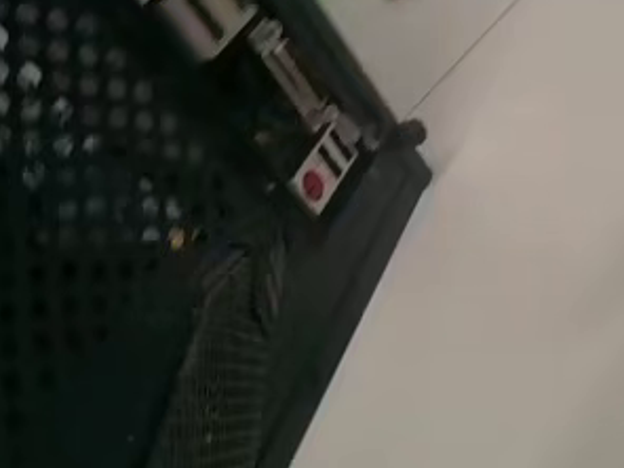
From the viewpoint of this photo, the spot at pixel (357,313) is 26.1 cm away.
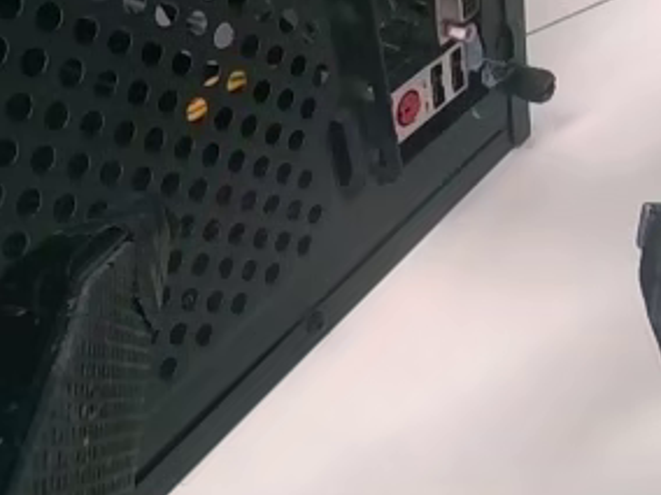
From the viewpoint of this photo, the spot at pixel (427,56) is 22.4 cm away.
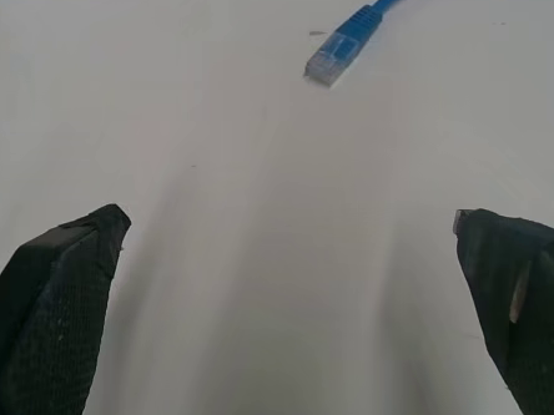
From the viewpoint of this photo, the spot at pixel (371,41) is 19.3 cm away.
